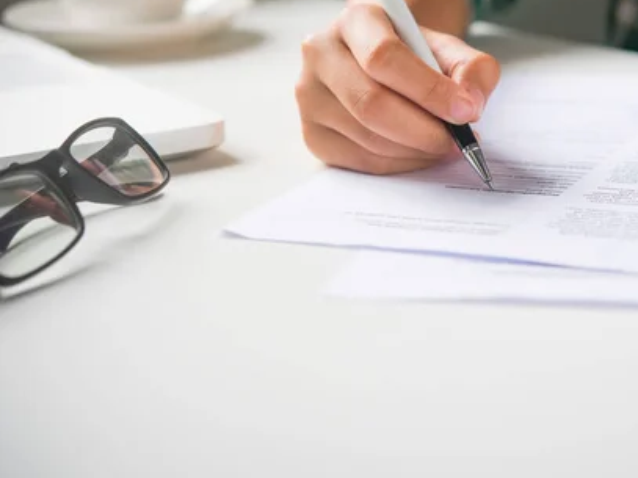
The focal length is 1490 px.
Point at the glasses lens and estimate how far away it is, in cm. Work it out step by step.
Location: (118, 160)
Endpoints: (77, 138), (160, 184)
Apparent size = √((160 − 77)² + (184 − 138)²) = 95 px
Actual size ≈ 3.8 cm
Distance = focal length × actual size ÷ apparent size = 1490 × 3.8 ÷ 95 = 59.6 cm
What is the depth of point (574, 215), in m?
0.568
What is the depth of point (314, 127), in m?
0.643
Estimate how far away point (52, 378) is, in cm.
48.3
